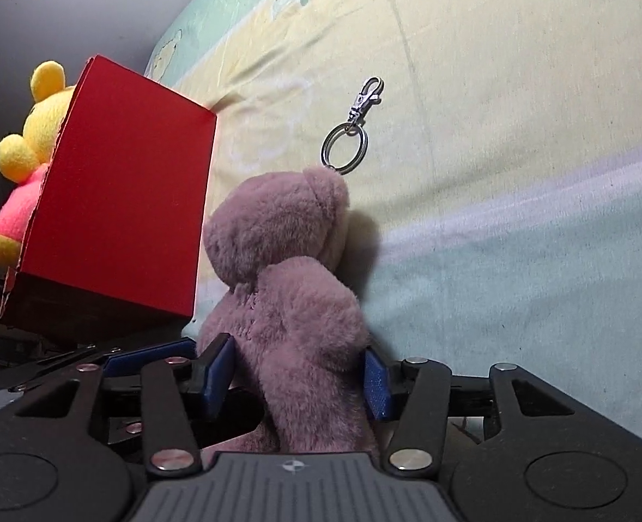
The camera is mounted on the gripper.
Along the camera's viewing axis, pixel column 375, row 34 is 8.5 in out.
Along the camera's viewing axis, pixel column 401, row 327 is 6.2 in out.
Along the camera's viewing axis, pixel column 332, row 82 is 9.2 in out.
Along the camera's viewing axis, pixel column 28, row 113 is 33.3 in out.
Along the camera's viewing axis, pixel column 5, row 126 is 34.6 in out.
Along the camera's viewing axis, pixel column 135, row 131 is 11.0 in out.
